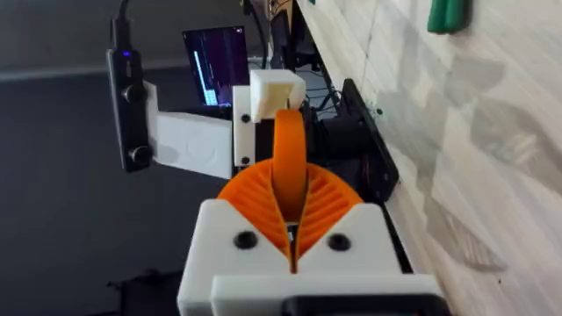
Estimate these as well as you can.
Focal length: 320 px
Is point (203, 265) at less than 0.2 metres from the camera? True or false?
True.
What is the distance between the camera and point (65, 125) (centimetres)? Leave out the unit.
344.9
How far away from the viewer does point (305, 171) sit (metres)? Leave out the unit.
0.178
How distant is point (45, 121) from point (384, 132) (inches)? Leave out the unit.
160.7
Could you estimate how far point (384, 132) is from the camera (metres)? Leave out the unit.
0.435
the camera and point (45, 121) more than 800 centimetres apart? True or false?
False.
